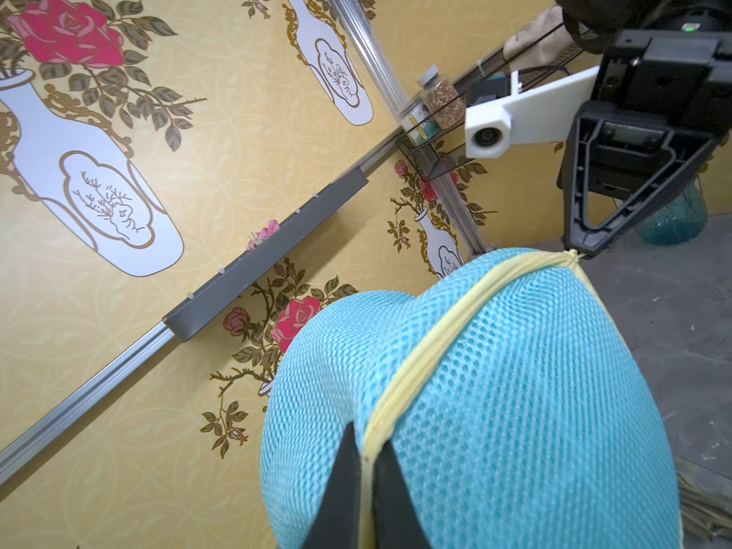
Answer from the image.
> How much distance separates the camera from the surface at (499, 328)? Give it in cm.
approx. 9.8cm
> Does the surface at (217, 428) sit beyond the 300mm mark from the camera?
yes
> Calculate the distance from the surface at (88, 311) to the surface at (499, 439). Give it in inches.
approx. 22.8in
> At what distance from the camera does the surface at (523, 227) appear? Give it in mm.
approx. 840mm
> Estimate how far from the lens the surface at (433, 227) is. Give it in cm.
approx. 89.5cm
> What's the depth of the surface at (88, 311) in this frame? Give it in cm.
approx. 45.0cm
